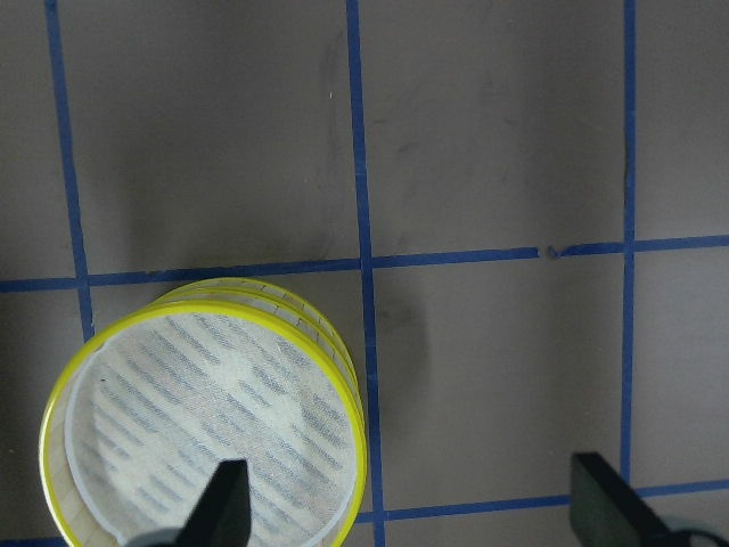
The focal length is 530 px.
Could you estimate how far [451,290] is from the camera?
0.471 metres

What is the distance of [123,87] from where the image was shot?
0.433 metres

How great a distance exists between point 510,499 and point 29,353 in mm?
456

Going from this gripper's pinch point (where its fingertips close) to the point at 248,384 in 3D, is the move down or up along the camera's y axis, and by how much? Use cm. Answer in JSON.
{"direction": "down", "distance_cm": 2.3}

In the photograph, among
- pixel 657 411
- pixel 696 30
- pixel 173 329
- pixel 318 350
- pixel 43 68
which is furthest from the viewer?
pixel 657 411

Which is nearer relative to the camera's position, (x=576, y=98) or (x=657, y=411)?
(x=576, y=98)

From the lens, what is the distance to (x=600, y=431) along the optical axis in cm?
49.6

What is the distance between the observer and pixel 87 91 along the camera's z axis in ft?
1.416

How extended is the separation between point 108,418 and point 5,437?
165 mm

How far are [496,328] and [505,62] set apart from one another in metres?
0.233

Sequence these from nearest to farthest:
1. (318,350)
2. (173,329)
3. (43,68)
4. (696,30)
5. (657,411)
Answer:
(318,350), (173,329), (43,68), (696,30), (657,411)

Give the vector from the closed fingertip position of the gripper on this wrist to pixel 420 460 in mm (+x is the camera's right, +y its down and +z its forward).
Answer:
(35, 118, 330)

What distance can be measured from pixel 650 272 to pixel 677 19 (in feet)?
0.726

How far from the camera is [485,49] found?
44.6 cm

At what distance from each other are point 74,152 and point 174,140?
8.3 cm

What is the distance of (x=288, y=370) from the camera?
382 millimetres

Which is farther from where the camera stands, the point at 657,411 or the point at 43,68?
the point at 657,411

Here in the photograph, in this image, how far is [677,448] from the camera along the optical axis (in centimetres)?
50.3

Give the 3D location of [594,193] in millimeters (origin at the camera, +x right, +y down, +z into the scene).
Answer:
(198, -68, 468)

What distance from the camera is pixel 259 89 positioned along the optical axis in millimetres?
440

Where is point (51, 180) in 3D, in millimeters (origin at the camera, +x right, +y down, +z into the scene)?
(-267, -75, 439)

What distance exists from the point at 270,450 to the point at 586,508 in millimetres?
294

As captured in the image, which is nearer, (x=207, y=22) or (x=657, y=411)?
(x=207, y=22)

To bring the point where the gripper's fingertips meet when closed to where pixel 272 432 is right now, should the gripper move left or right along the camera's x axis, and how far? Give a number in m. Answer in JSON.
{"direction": "left", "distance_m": 0.083}

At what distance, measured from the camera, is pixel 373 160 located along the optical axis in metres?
0.453

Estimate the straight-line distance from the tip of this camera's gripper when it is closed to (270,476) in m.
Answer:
0.263

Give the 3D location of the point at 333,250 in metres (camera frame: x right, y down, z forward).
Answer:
(-0.033, -0.017, 0.461)
